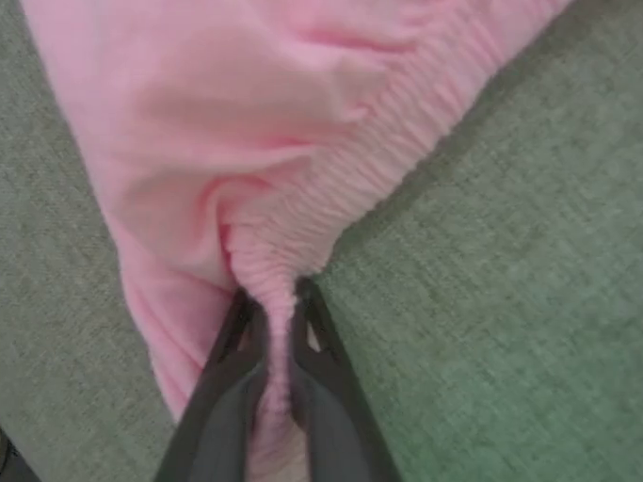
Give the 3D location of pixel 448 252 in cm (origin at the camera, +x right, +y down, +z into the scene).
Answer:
(2.8, 0.3, 10.9)

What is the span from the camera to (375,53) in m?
0.094

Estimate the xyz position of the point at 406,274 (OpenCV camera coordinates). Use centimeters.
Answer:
(1.9, 0.8, 10.9)

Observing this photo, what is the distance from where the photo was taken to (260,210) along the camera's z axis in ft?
0.307

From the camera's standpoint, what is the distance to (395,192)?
0.365 feet

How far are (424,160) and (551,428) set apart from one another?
0.065 metres

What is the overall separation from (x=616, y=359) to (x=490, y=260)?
3.3cm

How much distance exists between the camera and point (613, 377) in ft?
0.344

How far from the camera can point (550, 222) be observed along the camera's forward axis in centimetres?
10.6

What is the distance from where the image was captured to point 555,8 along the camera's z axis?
99mm

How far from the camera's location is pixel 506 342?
0.107 meters

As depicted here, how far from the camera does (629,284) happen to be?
103 millimetres

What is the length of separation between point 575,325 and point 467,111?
2.06 inches

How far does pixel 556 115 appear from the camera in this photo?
10.5 cm

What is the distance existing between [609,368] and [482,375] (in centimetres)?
2.7

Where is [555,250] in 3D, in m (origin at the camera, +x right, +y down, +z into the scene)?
(0.051, 0.002, 0.106)

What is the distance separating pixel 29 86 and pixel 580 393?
0.147 metres

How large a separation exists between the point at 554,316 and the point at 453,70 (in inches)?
2.26
